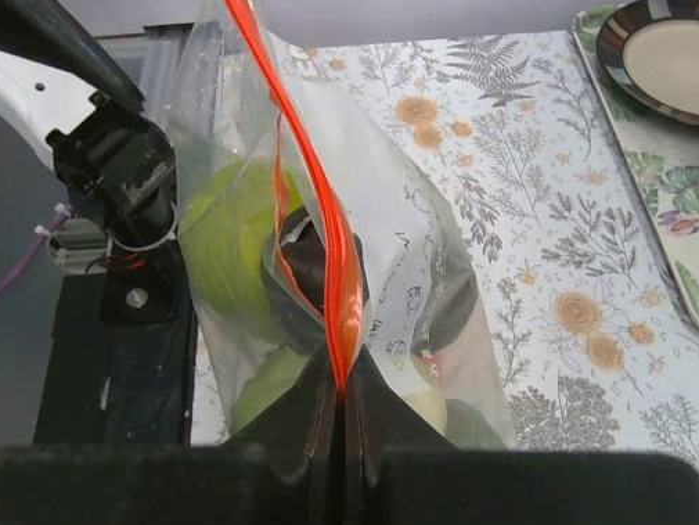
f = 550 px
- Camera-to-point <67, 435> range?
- Point <67, 435> sits about 436 millimeters away.
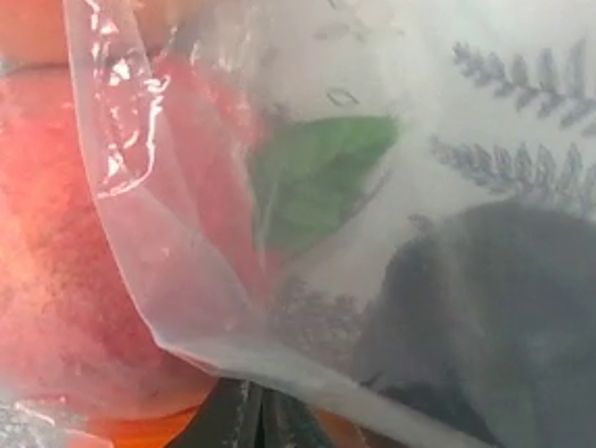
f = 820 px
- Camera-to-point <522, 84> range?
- Point <522, 84> sits about 175 millimeters away.
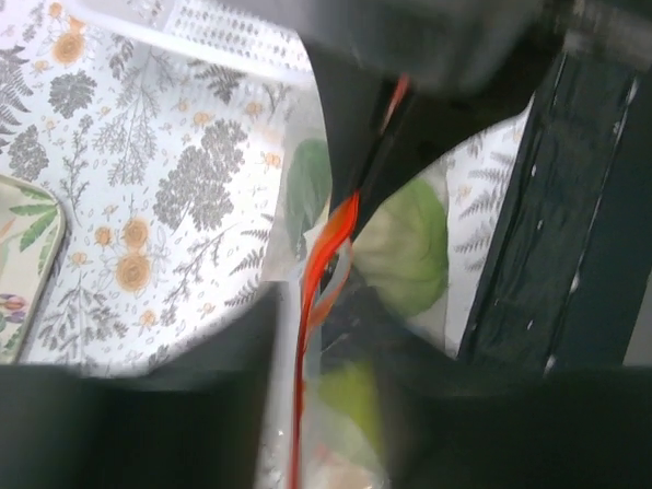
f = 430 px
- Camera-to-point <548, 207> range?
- Point <548, 207> sits about 390 millimeters away.
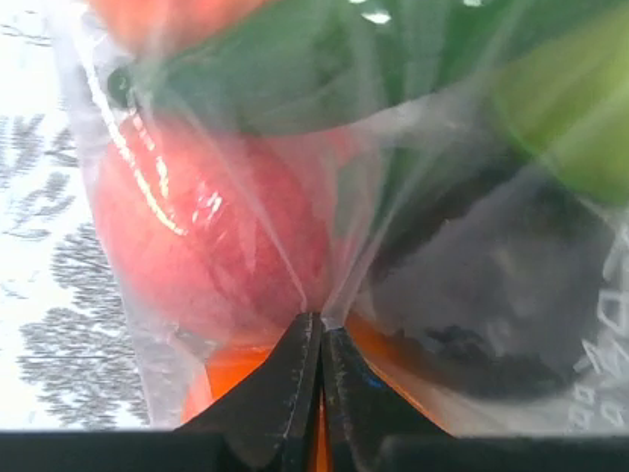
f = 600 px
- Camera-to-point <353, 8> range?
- Point <353, 8> sits about 177 millimeters away.
